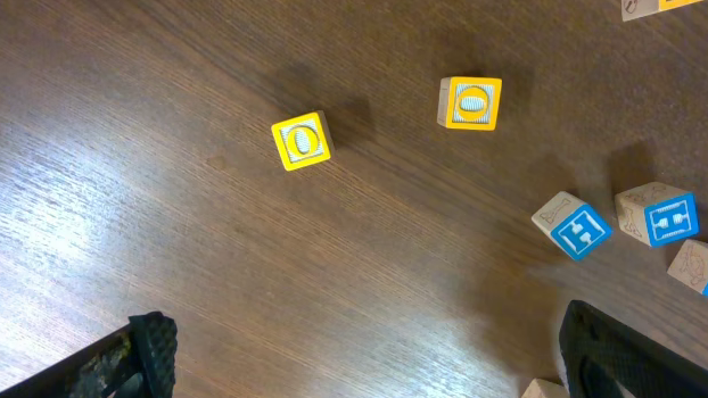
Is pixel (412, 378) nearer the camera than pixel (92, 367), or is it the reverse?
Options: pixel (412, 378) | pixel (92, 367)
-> pixel (92, 367)
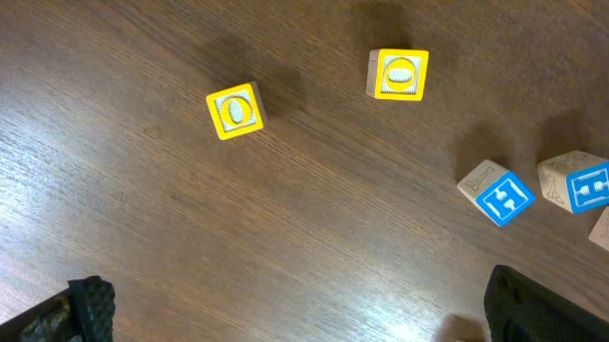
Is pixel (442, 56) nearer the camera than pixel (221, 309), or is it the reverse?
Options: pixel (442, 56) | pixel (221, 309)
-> pixel (442, 56)
